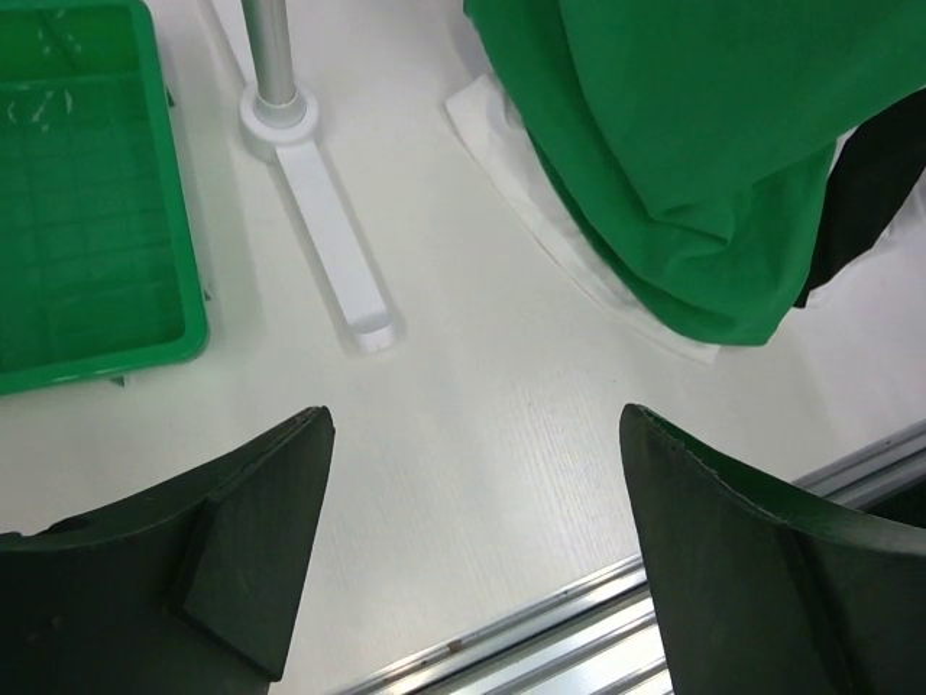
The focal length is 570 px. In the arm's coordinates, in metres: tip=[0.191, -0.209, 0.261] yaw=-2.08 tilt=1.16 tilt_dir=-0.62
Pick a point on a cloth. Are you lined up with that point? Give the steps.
Cloth: pixel (483, 115)
Going straight down, the gripper lands at: (397, 473)
Offset right in the image ≈ 0.057 m
Offset up in the image ≈ 0.270 m
Image right, in the arm's axes = (cos(yaw), sin(yaw)) = (cos(-2.08), sin(-2.08)) = (-0.487, -0.873)
Image up, in the arm's axes = (-sin(yaw), cos(yaw)) = (0.873, -0.487)
Move = offset right × image right + offset up × image up = 0.057 × (-0.487, -0.873) + 0.270 × (0.873, -0.487) = (0.208, -0.181) m
Goal = tip + move = (0.191, -0.209) + (0.208, -0.181) = (0.399, -0.390) m
Length of the move = √(0.208² + (-0.181)²) = 0.276 m
Lined up (within 0.02 m)? 0.276 ≥ 0.02, so no
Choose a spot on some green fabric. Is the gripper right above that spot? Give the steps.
Green fabric: pixel (686, 122)
Going straight down, the gripper lands at: (397, 473)
Offset right in the image ≈ 0.158 m
Offset up in the image ≈ 0.201 m
Image right, in the arm's axes = (cos(yaw), sin(yaw)) = (cos(-2.08), sin(-2.08)) = (-0.487, -0.873)
Image up, in the arm's axes = (-sin(yaw), cos(yaw)) = (0.873, -0.487)
Move = offset right × image right + offset up × image up = 0.158 × (-0.487, -0.873) + 0.201 × (0.873, -0.487) = (0.099, -0.236) m
Goal = tip + move = (0.191, -0.209) + (0.099, -0.236) = (0.290, -0.445) m
Length of the move = √(0.099² + (-0.236)²) = 0.256 m
Lined up (within 0.02 m)? 0.256 ≥ 0.02, so no
